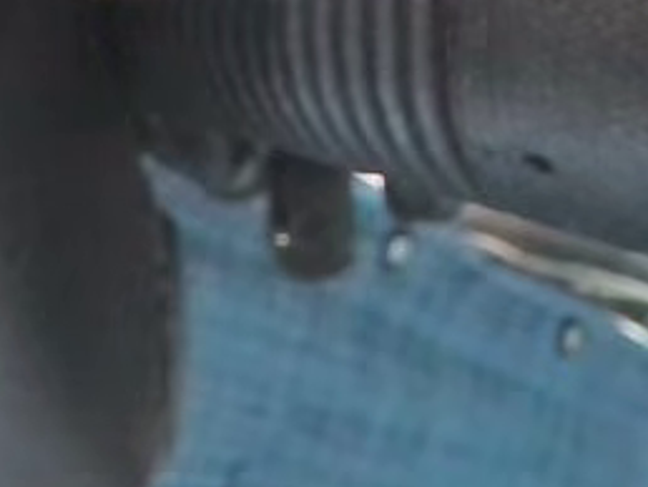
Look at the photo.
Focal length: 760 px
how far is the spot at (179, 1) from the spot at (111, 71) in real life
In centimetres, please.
1.1 cm.

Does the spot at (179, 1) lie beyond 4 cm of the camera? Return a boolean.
True

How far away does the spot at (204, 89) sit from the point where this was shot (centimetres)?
7.9 cm.

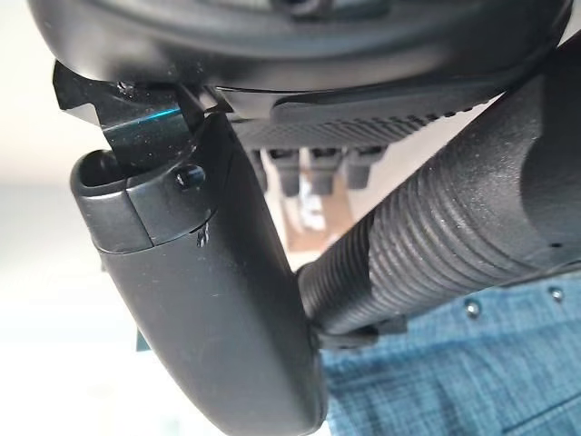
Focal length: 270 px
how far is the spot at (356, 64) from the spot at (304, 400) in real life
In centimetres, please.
11.7 cm.

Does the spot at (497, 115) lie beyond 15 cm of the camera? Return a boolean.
False

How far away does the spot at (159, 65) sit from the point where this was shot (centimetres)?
4.7 cm.

